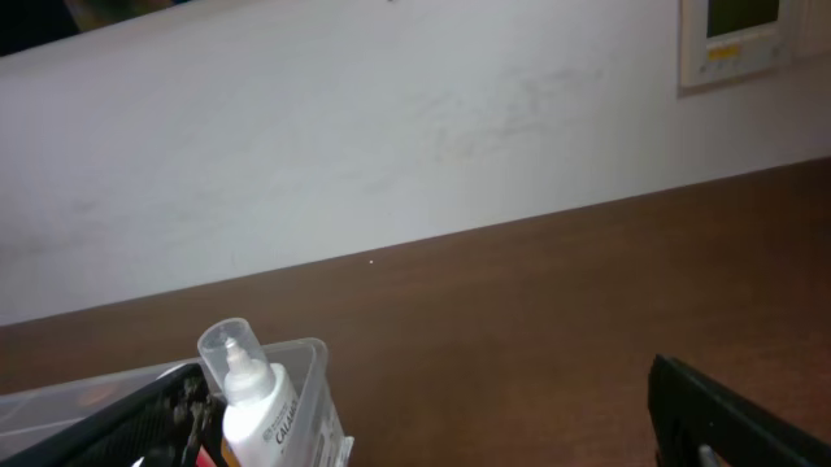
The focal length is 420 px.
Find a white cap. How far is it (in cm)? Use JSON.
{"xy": [231, 354], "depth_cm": 24.3}
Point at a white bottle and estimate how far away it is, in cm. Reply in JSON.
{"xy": [257, 389], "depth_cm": 24.8}
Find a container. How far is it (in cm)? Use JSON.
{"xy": [39, 410], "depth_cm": 33.6}
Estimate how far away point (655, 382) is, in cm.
8.6
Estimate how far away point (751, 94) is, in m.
0.570
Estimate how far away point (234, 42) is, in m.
0.556
